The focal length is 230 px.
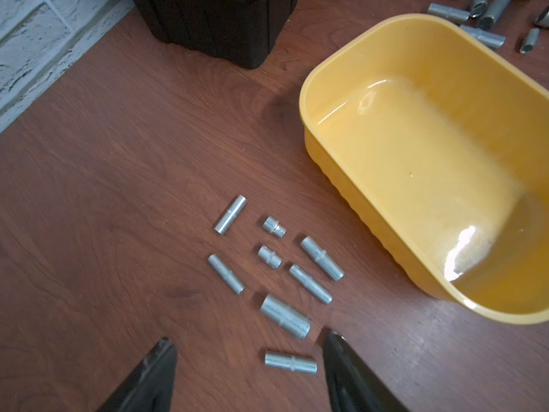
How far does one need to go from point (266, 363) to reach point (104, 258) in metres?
0.214

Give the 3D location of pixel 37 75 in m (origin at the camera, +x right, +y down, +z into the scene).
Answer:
(-0.360, -0.186, 0.319)

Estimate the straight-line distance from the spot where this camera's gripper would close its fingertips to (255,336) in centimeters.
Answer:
14.8

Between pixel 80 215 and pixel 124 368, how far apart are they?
18.1 cm

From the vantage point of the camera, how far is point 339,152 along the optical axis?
0.896 ft

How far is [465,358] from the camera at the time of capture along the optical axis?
21.5 centimetres

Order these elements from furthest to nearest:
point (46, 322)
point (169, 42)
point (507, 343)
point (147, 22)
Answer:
point (169, 42), point (147, 22), point (46, 322), point (507, 343)

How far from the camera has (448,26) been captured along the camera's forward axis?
0.774 ft

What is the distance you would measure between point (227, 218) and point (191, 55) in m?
0.251

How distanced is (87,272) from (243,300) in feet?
0.624

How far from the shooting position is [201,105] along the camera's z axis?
30.9cm

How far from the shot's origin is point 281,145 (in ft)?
0.927

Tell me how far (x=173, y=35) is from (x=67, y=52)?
6.95 inches

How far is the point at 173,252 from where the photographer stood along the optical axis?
0.829 feet

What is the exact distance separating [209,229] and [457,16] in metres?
0.391

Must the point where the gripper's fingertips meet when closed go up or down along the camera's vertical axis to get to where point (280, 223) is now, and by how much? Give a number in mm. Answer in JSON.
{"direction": "up", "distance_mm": 34}

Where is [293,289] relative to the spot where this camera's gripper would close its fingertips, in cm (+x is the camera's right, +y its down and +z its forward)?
(2.7, 2.8, 14.2)

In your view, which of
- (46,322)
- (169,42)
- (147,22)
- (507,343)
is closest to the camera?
(507,343)

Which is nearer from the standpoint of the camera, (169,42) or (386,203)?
(386,203)

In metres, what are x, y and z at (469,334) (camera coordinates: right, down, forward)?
(0.171, 0.107, 0.220)

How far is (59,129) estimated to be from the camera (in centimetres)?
31.6

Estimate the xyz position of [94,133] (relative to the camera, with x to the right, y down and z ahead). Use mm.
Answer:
(-260, -98, 310)

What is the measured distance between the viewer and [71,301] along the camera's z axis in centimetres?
24.3

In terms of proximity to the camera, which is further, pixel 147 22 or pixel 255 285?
pixel 147 22

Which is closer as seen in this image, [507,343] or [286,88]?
[507,343]

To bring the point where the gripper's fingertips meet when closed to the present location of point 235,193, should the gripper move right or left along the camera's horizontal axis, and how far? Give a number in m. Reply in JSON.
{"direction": "left", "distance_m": 0.038}

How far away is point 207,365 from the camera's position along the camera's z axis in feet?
0.719
